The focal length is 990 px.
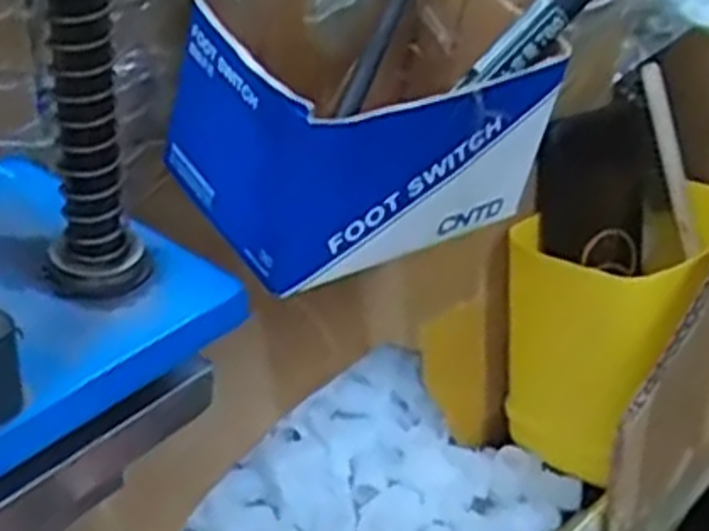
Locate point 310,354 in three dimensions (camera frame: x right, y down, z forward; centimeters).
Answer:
(-2.1, 4.3, 47.5)

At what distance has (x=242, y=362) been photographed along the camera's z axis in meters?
0.462

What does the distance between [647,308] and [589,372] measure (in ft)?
0.169

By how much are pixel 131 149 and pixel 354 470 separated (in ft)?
0.769

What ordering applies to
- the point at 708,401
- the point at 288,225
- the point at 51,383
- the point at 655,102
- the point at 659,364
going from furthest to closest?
the point at 655,102 > the point at 708,401 > the point at 659,364 > the point at 288,225 > the point at 51,383

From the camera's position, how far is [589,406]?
0.523 metres

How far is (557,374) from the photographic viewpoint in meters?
0.526

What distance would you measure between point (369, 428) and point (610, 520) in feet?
0.431

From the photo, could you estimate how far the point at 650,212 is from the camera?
58.7cm

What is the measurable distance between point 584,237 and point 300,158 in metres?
0.311

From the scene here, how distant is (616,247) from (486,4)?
0.236 meters

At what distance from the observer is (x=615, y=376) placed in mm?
507

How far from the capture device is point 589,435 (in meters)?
0.530

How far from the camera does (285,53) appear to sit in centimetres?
37.7

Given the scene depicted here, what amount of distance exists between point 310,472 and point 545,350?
5.47 inches

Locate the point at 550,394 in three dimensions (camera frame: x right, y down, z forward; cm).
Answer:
(10.5, 6.9, 53.5)

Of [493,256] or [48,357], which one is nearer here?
[48,357]

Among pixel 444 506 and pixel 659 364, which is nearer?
pixel 659 364

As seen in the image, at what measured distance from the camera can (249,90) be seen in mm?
310

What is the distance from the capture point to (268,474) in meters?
0.515

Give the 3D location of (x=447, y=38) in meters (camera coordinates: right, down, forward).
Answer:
(0.037, -0.091, 0.398)

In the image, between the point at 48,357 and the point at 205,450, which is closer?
the point at 48,357

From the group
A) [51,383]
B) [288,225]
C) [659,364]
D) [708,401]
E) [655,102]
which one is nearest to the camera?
[51,383]
